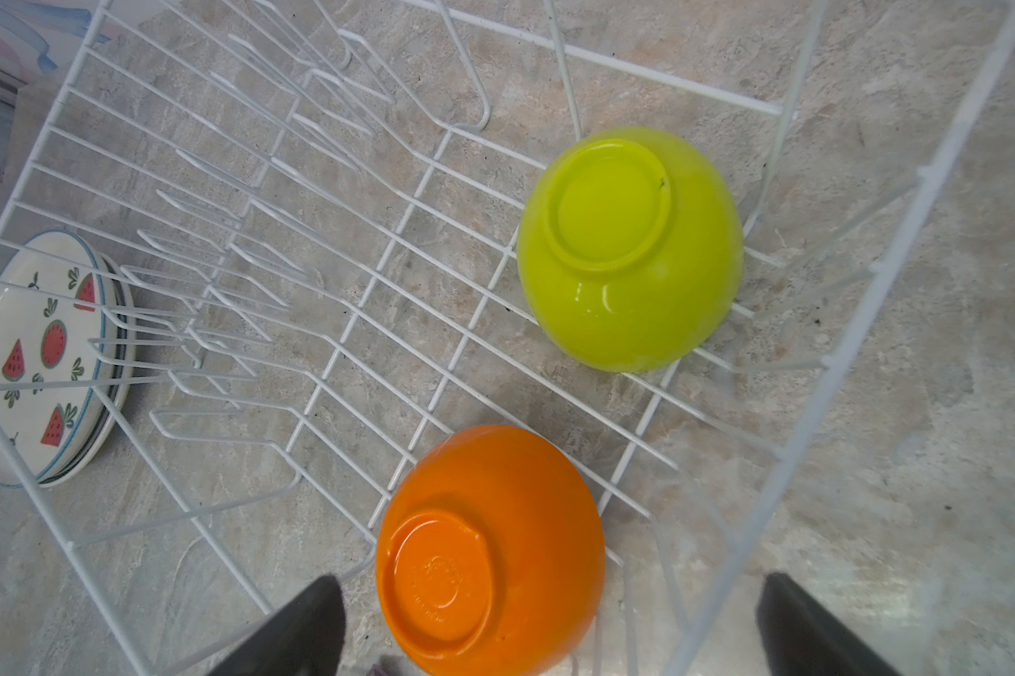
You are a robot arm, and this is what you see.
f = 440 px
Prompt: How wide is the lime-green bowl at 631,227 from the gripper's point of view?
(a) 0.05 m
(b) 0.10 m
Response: b

